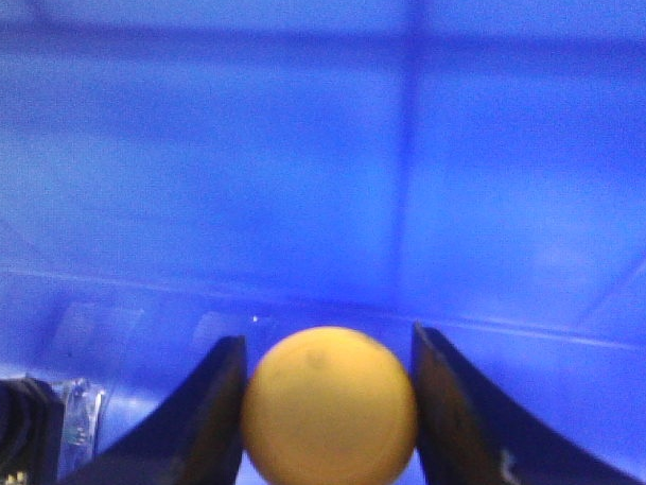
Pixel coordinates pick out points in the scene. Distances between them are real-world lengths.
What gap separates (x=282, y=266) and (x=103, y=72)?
83mm

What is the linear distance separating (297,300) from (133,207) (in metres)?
0.069

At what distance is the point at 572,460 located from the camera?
0.219ft

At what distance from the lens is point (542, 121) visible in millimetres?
100

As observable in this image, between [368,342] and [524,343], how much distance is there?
0.338 feet

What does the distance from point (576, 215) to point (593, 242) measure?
0.041 feet

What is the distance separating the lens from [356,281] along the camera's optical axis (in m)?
0.171

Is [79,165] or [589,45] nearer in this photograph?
[589,45]

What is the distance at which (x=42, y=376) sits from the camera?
0.196 metres

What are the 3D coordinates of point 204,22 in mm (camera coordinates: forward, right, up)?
(94, -22, 40)

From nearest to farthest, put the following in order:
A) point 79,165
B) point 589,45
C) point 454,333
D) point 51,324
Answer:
1. point 589,45
2. point 79,165
3. point 454,333
4. point 51,324

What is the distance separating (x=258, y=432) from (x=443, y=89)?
0.224 feet

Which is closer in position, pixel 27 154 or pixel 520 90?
pixel 520 90

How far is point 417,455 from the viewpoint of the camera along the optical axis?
0.240ft

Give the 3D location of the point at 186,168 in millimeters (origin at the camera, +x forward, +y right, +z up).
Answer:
(134, -35, 19)

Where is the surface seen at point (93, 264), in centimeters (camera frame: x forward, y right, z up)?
(19.9, -8.7, -0.8)

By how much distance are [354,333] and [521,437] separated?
38 mm

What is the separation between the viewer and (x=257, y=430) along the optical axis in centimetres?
7.8

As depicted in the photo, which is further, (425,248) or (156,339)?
(156,339)

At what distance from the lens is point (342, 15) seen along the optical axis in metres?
0.088

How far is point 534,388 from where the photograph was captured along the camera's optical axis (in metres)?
0.177

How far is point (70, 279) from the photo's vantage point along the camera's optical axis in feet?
0.698

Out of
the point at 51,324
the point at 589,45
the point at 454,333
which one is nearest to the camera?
the point at 589,45
